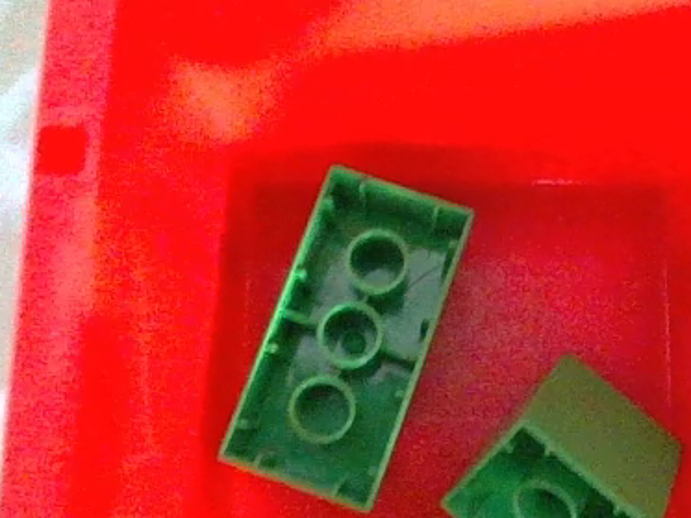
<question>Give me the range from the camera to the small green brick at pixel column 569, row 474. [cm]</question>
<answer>Close to 13.4 cm.</answer>
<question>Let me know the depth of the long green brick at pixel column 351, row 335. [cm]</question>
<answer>14.9 cm, roughly.</answer>
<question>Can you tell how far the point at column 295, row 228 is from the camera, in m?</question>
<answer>Approximately 0.174 m.</answer>
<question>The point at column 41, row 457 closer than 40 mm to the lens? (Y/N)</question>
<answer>N</answer>
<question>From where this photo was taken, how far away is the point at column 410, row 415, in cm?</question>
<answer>16.2 cm.</answer>
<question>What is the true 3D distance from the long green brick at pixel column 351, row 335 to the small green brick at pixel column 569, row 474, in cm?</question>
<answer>I'd say 5.1 cm.</answer>
